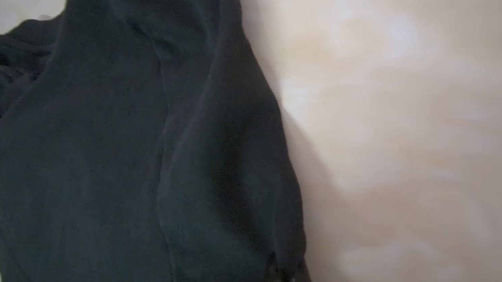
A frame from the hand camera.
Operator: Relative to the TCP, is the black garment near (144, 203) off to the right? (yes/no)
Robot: no
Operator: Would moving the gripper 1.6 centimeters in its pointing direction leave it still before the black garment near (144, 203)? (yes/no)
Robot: yes
